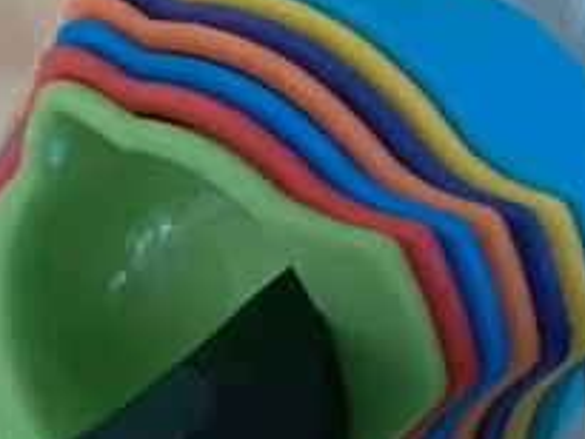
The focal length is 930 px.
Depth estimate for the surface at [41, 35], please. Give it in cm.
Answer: 35.9 cm
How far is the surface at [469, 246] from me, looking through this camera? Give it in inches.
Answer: 3.5 in
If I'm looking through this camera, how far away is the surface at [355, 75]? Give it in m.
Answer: 0.099 m
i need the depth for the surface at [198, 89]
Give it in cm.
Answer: 10.2 cm
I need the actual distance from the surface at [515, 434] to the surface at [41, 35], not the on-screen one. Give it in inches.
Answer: 11.8 in
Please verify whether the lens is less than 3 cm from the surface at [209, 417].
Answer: No
